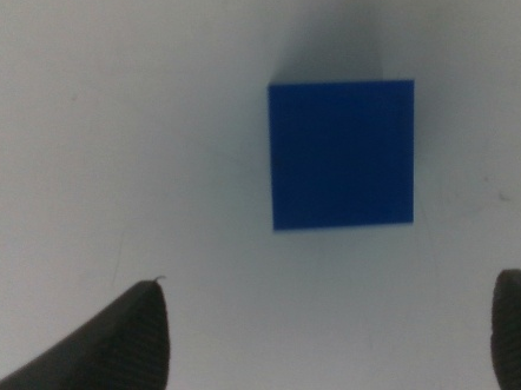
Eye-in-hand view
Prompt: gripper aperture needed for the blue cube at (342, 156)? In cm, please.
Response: 5.2

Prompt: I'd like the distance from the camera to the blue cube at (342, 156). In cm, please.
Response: 18.8

